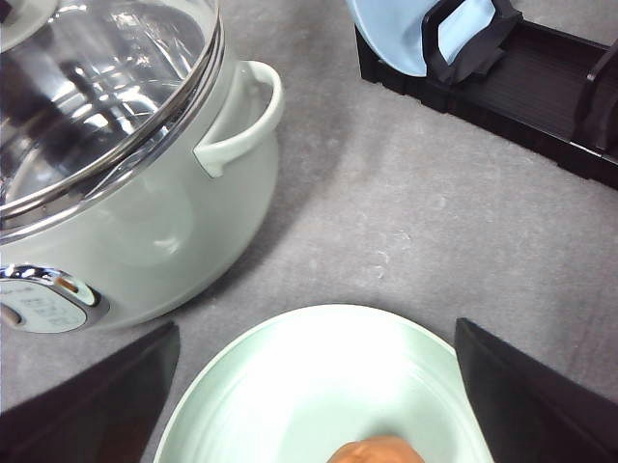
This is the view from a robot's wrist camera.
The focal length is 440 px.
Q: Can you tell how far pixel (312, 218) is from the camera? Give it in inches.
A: Roughly 13.6 inches.
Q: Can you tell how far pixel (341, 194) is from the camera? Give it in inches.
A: Roughly 13.9 inches.
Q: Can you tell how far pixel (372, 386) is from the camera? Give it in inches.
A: Roughly 10.6 inches.
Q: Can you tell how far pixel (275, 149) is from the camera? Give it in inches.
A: Roughly 13.3 inches.
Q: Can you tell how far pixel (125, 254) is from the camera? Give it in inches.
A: Roughly 9.4 inches.
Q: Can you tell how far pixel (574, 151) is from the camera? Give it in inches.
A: Roughly 12.1 inches.
